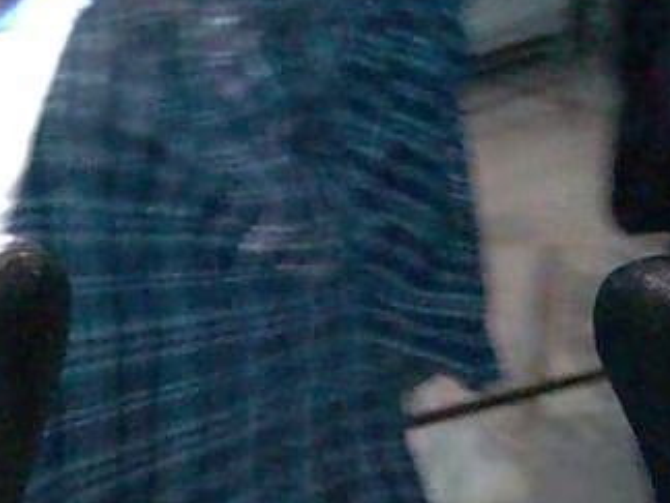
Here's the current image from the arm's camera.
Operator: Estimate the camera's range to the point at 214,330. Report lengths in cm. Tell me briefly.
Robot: About 31.2 centimeters.
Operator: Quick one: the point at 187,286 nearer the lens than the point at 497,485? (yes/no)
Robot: yes
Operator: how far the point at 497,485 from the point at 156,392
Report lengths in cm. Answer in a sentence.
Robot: It comes to 65.6 centimeters.
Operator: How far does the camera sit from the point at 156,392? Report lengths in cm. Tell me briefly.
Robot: Estimated at 30.0 centimeters.
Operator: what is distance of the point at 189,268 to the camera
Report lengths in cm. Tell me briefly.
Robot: About 29.8 centimeters from the camera.
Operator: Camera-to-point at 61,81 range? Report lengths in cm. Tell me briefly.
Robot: Close to 27.0 centimeters.
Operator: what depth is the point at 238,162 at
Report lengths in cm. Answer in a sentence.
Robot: I'd estimate 29.4 centimeters.
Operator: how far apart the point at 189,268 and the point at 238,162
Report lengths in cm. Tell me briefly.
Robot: Close to 4.2 centimeters.
